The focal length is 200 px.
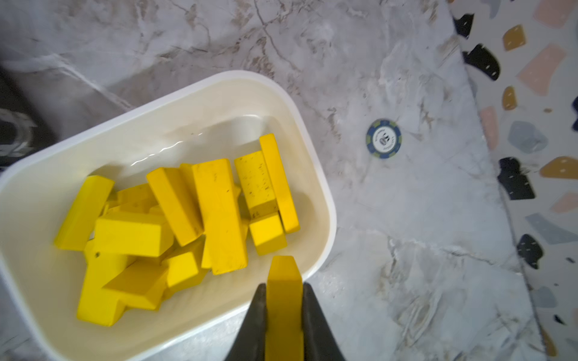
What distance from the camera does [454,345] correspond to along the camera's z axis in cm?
24.7

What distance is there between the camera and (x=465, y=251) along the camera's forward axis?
241mm

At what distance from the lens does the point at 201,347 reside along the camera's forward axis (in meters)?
0.228

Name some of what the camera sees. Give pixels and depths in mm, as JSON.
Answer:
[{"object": "held block", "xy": [283, 269], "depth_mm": 87}, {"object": "white bin", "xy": [327, 199], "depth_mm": 158}]

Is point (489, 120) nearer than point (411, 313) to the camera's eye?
No

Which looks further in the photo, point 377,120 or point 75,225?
point 377,120

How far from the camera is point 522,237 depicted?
0.938 ft

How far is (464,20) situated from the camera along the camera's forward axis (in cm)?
26.0

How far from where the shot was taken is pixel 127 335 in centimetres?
17.3

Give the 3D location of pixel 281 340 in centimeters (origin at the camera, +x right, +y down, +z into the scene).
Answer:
(-0.1, 5.7, 7.6)

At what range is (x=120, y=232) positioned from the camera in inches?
6.25

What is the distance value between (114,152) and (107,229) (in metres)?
0.064

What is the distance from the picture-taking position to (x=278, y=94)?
0.153m

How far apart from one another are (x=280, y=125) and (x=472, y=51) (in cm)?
27.8

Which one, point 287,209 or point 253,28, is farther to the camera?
point 253,28

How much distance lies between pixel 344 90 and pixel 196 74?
6.25 inches

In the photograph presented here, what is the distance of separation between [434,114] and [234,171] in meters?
0.233

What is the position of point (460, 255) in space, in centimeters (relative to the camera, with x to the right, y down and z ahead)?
(21.0, 8.5, 24.1)
